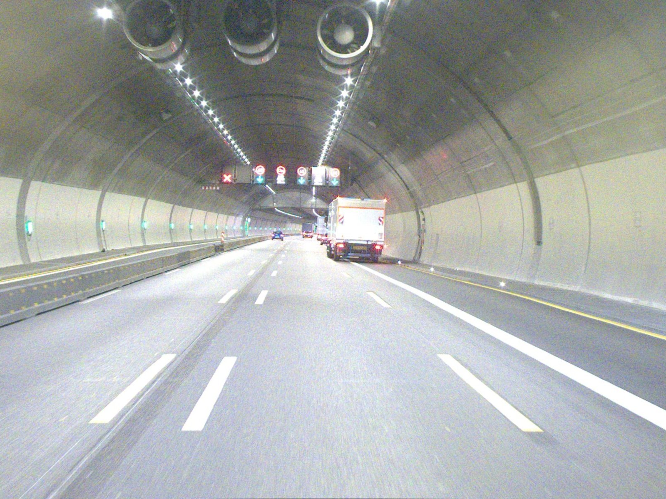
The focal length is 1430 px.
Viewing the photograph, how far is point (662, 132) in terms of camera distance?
26641 mm

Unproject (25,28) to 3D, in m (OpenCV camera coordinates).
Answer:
(-7.50, -5.36, 34.65)

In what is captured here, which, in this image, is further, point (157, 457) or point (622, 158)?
point (622, 158)

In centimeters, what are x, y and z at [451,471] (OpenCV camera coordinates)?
(74, 138, 891)

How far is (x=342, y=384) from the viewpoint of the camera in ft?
45.2

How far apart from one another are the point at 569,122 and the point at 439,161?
30.4 meters

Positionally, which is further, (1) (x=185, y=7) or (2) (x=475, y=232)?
(2) (x=475, y=232)

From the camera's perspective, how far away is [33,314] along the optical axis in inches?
903

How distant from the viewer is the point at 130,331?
20.4 meters

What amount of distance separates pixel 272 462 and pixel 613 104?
2128 centimetres

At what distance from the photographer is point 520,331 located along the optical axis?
2142cm

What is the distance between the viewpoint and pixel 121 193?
7285cm

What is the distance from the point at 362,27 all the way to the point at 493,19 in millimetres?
6108

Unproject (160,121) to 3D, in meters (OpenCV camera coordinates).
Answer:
(-8.01, -5.91, 66.23)

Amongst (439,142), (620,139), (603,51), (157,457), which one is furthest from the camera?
(439,142)

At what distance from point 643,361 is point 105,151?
4662 centimetres

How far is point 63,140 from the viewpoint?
51175mm

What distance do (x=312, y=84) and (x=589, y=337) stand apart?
150 ft

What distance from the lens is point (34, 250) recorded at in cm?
5032

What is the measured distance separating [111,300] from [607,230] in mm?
11937

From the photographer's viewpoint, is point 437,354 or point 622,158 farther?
point 622,158

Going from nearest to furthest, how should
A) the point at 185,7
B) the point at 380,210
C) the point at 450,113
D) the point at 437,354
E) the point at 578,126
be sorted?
the point at 437,354 → the point at 578,126 → the point at 185,7 → the point at 450,113 → the point at 380,210

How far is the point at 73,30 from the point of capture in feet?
125
